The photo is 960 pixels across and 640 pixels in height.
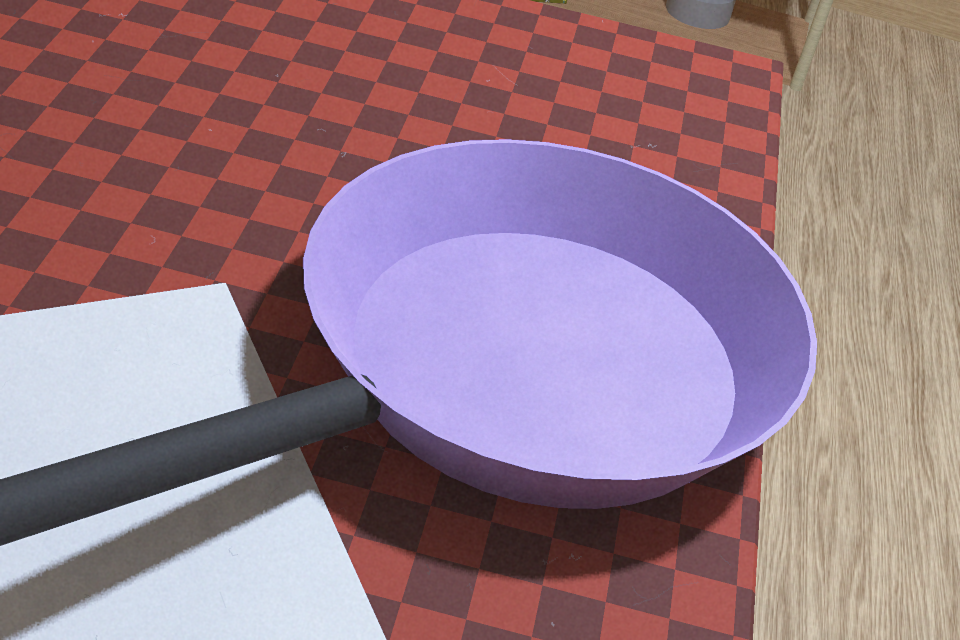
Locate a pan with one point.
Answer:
(506, 338)

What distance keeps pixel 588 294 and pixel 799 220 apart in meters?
1.372

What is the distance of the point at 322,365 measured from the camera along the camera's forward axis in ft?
2.115

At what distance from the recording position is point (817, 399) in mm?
1720

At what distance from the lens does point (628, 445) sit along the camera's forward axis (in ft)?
2.073

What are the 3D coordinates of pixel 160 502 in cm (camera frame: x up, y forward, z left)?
(-7.4, 56.6, 13.0)

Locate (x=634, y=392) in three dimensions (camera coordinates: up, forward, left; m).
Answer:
(-0.034, 0.660, -0.073)

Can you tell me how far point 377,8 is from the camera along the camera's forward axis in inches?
35.74

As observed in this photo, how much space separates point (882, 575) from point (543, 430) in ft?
3.286

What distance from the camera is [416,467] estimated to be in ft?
1.987

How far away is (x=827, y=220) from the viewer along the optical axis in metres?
2.026

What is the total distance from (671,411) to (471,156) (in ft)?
0.570

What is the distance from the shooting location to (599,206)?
2.421 feet

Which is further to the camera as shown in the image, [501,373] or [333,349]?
[501,373]

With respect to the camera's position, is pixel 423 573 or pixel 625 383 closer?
pixel 423 573

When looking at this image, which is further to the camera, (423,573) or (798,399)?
(798,399)

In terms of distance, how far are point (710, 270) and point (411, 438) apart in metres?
0.207

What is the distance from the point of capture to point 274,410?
21.40 inches
